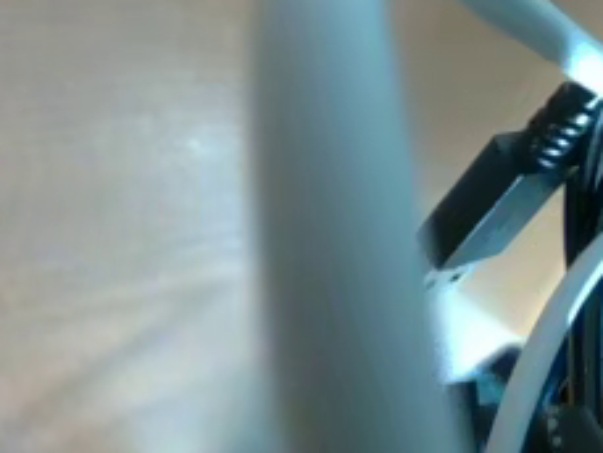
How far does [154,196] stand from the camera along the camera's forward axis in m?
0.294

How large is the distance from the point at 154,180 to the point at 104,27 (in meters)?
0.066

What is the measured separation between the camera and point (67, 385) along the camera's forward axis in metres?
0.325

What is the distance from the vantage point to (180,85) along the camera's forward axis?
0.269 meters

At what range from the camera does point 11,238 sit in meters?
0.259

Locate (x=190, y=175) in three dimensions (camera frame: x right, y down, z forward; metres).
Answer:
(-0.035, -0.018, 0.302)

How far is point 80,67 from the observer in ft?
0.776

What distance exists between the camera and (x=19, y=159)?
242 mm

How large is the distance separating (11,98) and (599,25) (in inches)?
16.65

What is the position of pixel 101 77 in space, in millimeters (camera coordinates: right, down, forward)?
(-52, -40, 244)

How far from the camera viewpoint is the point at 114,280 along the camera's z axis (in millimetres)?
307

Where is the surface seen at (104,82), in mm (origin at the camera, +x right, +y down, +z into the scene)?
(-52, -39, 246)

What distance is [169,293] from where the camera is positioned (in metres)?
0.339

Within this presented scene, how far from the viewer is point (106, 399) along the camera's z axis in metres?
0.351
